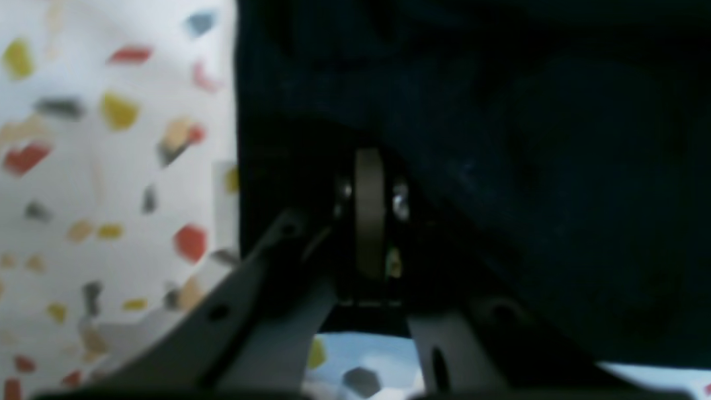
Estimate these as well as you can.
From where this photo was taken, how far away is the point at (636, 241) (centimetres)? 10.7cm
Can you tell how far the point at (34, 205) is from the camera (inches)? 4.7in
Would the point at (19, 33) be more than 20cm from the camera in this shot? No
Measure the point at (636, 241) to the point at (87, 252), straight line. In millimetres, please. 176mm
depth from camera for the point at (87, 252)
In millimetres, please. 121mm
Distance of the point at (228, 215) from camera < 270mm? Yes
